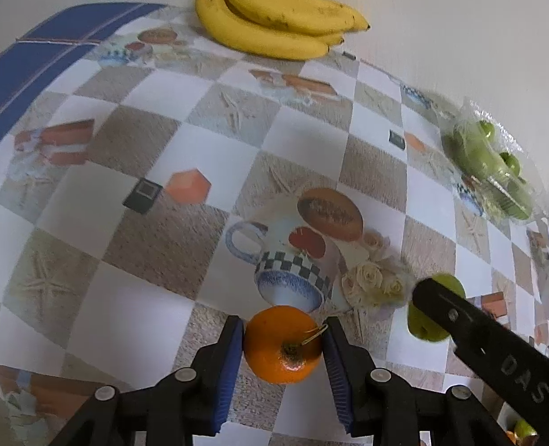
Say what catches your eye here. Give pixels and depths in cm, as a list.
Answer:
- orange (281,345): 10.4 cm
- mango (426,329): 13.4 cm

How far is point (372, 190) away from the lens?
22.0cm

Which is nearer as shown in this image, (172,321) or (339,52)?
(172,321)

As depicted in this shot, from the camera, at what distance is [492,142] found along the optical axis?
308 mm

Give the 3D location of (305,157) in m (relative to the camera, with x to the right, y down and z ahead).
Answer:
(0.025, -0.053, 0.216)

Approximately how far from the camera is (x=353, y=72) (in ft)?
1.02

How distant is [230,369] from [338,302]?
0.338ft

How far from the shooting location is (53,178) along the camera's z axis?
0.16 m

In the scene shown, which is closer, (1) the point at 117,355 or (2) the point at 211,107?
(1) the point at 117,355

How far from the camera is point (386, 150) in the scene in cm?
24.9

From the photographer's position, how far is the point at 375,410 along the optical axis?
2.41 inches

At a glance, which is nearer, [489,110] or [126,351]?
[126,351]

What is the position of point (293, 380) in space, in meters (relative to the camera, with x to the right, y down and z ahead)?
(0.008, 0.069, 0.107)

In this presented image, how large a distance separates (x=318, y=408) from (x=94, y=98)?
0.31 m

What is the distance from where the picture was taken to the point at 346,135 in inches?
9.51

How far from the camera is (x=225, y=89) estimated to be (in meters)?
0.23

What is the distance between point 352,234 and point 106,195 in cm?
17.9

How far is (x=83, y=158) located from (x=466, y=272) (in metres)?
0.35
